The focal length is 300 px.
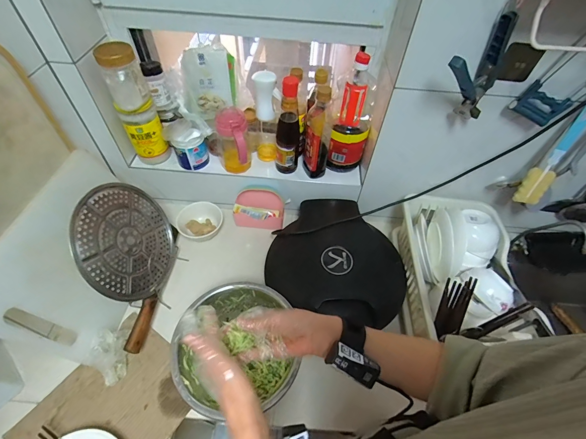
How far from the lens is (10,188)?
533 mm

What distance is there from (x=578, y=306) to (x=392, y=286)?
2.433ft

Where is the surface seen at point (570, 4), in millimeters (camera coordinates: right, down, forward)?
(380, -295, 411)

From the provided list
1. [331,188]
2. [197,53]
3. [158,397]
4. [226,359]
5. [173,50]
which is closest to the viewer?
[226,359]

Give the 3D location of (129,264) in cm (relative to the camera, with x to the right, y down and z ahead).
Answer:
(-35.8, 9.9, 65.4)

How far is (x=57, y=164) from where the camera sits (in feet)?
2.080

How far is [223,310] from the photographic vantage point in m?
0.703

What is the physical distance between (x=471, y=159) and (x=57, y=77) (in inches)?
37.67

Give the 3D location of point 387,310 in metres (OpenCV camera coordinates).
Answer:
(0.203, 0.196, 0.642)

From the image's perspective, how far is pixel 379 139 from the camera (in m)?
0.727

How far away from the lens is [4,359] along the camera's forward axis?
0.620 meters

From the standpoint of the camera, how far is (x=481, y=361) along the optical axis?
375mm

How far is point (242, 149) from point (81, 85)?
369 mm

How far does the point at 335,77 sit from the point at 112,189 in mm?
564

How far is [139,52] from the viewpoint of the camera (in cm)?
76.7

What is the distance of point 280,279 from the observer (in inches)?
28.25

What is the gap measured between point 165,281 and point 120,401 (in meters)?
0.260

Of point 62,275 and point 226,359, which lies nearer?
point 226,359

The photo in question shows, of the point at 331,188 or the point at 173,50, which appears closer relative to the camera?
the point at 331,188

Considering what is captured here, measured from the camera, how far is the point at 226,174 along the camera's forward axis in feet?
2.726

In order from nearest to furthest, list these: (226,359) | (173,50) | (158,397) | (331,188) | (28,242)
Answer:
(226,359), (28,242), (158,397), (331,188), (173,50)

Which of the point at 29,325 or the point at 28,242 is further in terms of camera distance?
the point at 29,325

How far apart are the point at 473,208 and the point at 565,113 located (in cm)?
26.9
